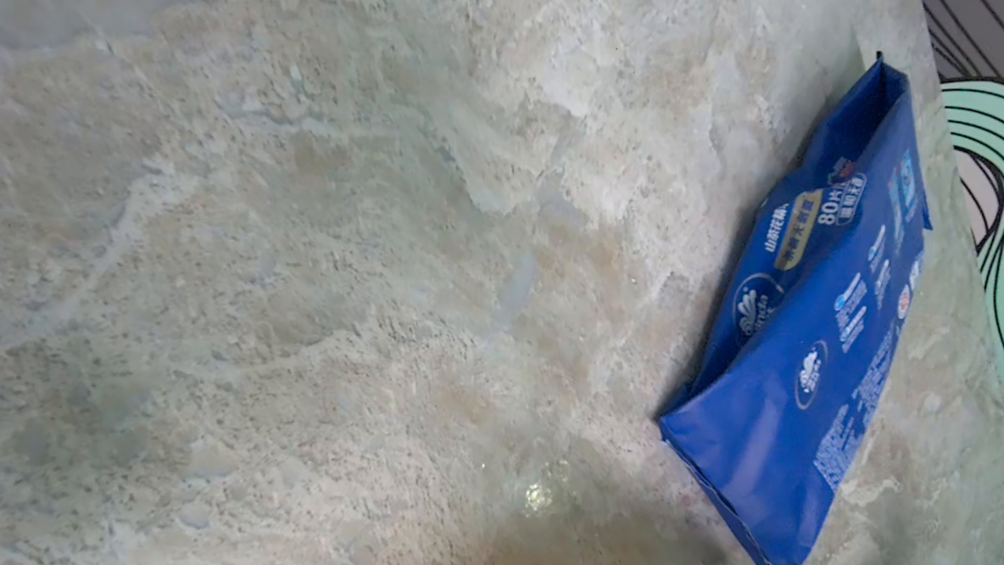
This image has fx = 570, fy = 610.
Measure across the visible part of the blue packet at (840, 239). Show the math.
Real span ≈ 21.4 cm
Edges: (724, 519), (907, 79)
Span in the image = sqrt((907 - 724)^2 + (519 - 79)^2) = 477 px
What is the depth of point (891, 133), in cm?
25.0
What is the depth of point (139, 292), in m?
0.12
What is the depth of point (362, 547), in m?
0.16
